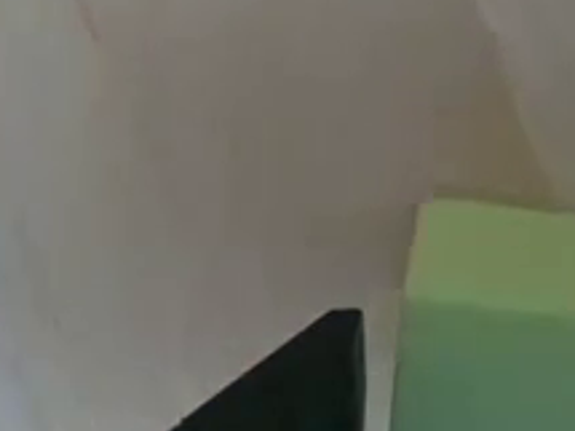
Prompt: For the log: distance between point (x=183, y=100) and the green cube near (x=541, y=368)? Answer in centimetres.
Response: 6.0 cm

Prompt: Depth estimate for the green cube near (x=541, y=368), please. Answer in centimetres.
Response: 9.0 cm

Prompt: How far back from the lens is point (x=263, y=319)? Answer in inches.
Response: 5.1 in

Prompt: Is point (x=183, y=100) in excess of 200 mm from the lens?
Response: No

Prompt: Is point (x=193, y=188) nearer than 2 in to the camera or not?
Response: No

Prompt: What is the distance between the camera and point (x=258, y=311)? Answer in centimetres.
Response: 12.9 cm

